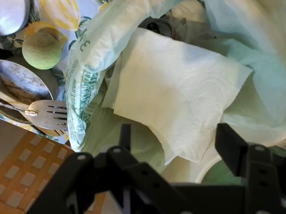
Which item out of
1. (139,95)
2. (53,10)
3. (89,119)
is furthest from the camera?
(53,10)

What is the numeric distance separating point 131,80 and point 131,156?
22.6cm

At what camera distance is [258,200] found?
0.077m

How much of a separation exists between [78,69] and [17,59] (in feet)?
0.885

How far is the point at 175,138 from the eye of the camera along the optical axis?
0.285m

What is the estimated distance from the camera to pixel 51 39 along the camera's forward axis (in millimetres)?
395

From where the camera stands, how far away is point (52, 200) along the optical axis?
0.275 ft

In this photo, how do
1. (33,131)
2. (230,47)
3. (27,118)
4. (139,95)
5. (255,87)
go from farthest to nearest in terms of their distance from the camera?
(33,131)
(27,118)
(139,95)
(230,47)
(255,87)

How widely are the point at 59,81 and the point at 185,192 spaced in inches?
17.72

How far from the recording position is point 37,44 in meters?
0.380

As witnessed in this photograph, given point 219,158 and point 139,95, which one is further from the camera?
point 139,95

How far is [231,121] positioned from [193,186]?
16.7cm

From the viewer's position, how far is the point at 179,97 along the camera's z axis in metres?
0.300

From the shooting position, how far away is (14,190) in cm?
68.7

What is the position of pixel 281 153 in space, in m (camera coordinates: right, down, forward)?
(0.134, 0.045, 0.217)

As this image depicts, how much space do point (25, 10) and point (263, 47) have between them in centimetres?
38.5

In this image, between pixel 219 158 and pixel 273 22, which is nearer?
pixel 273 22

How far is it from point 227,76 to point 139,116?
0.150m

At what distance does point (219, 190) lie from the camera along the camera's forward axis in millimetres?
93

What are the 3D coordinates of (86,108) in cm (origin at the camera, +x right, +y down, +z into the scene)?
(-7.4, 0.2, 28.3)

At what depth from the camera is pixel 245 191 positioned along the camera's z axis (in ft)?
0.294

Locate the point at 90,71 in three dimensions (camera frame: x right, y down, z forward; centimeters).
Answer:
(-5.2, -3.6, 21.6)

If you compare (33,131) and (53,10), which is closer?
(53,10)
